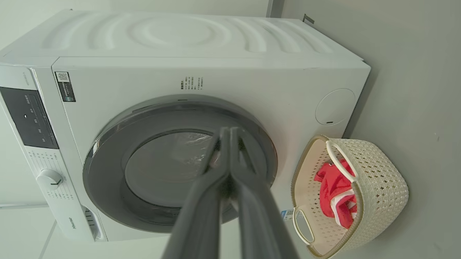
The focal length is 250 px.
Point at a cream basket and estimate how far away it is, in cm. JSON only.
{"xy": [380, 188], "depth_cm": 44.8}
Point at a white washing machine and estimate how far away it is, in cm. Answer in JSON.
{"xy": [121, 85], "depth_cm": 45.5}
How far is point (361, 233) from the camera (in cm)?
44.5
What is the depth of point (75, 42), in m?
0.47
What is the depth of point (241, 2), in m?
0.94
